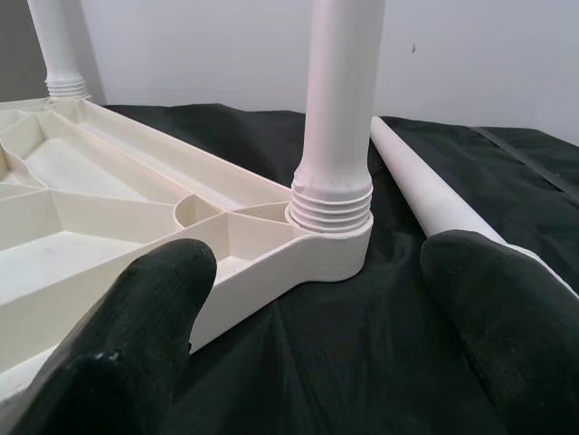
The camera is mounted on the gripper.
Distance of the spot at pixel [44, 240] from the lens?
About 24.1 cm
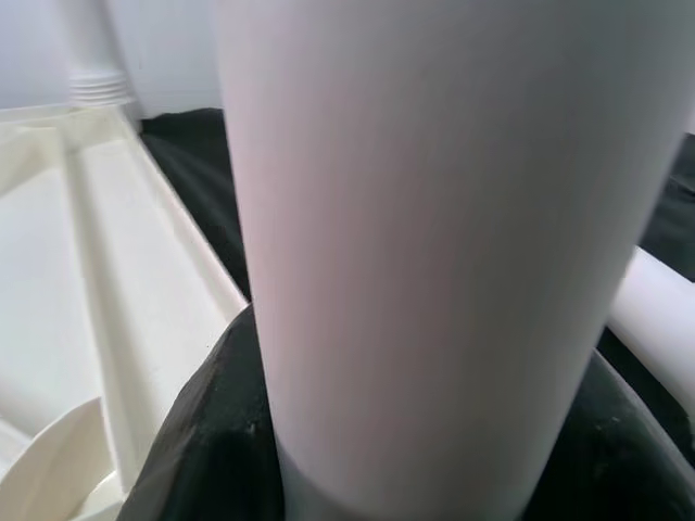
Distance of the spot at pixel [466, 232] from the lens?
About 4.6 cm
